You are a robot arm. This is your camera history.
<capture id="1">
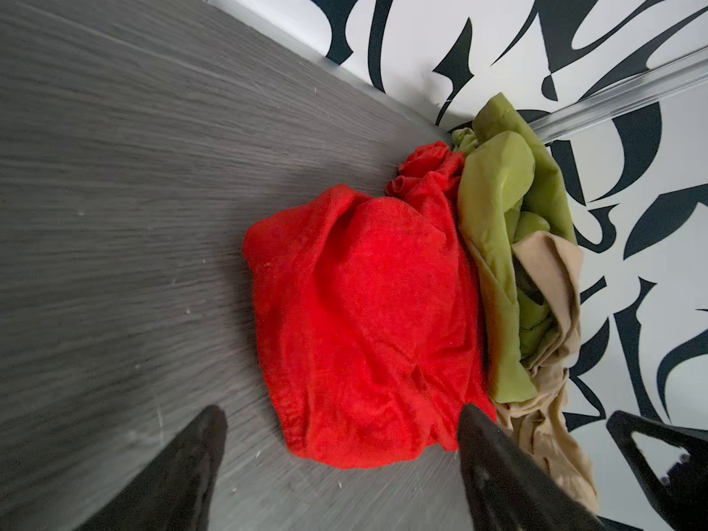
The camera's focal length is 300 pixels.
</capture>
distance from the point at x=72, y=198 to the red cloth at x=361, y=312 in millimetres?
about 132 mm
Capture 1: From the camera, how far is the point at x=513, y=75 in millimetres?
about 373 mm
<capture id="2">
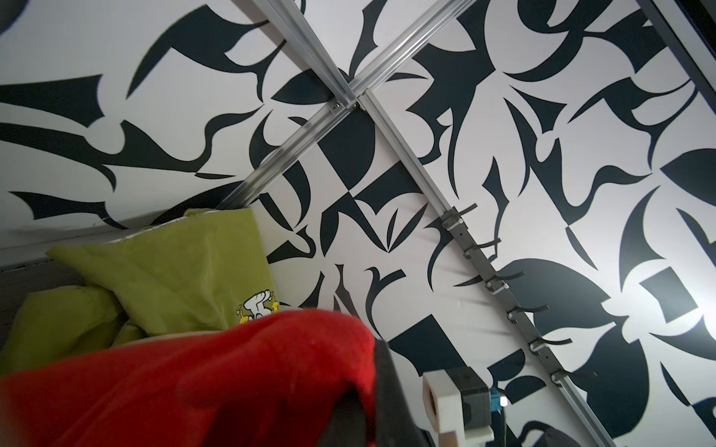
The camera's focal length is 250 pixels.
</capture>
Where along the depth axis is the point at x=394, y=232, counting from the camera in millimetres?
about 569 mm
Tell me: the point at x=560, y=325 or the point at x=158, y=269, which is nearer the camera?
the point at x=158, y=269
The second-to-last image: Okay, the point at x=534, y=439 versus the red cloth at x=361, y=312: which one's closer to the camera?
the red cloth at x=361, y=312
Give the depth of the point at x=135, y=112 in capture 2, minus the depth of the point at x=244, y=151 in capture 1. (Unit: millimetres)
129 mm
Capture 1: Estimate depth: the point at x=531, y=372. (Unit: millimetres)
about 307 mm
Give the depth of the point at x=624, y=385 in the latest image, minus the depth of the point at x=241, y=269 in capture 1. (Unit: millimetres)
383 mm
